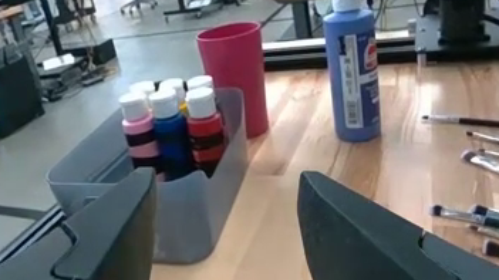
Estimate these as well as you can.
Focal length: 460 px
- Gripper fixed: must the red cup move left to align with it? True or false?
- true
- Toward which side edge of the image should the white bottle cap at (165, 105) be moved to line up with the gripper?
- right
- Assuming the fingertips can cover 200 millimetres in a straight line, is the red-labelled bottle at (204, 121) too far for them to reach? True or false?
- true
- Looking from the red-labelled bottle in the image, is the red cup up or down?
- up
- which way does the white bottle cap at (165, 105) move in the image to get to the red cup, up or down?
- up
